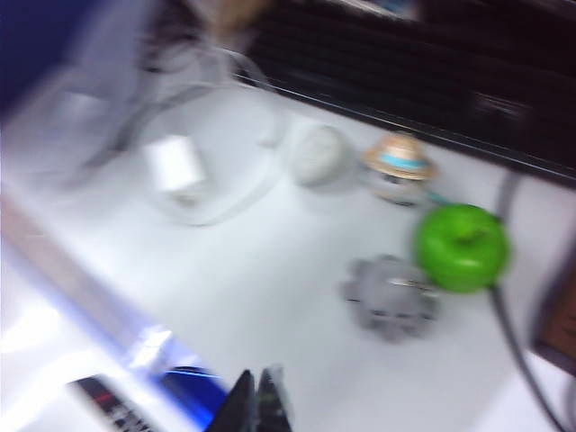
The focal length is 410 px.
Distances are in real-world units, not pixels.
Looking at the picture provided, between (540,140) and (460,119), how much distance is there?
0.259ft

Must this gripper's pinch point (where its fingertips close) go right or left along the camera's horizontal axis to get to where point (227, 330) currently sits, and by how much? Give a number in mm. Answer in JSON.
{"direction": "left", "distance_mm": 57}

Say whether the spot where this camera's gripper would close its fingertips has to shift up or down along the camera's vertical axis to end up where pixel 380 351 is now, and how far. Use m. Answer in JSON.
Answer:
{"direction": "down", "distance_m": 0.091}

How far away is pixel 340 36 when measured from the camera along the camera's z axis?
501mm

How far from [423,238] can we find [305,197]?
0.14 metres

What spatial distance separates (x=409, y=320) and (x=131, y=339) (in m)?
0.27

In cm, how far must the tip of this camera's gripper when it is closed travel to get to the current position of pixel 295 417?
30.9

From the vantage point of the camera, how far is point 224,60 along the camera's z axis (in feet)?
1.85

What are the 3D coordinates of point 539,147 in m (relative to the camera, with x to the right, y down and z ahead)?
(0.245, -0.067, 0.409)

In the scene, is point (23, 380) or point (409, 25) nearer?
point (23, 380)

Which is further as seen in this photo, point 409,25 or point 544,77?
point 409,25

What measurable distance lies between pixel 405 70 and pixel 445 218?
197mm

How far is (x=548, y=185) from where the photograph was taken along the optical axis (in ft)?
1.42

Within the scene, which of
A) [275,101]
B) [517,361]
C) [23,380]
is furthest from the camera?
[275,101]

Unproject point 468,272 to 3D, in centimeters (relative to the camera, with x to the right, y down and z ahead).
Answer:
(14.6, 4.8, 34.2)

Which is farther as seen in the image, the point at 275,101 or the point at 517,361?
the point at 275,101

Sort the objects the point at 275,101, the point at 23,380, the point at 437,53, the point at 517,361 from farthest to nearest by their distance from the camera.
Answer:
the point at 275,101 > the point at 437,53 > the point at 23,380 > the point at 517,361

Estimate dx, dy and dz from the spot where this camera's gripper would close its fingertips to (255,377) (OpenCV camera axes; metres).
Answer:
(-0.027, 0.117, 0.292)

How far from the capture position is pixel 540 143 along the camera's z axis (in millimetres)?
409

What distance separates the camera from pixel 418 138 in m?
0.47

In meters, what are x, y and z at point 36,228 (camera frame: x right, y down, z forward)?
(-0.304, 0.016, 0.488)

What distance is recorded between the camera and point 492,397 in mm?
356

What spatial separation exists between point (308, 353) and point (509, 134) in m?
0.30

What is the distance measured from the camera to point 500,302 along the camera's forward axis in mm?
388

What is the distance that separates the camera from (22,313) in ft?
1.46

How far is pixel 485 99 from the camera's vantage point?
0.44 metres

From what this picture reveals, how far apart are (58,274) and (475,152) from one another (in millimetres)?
479
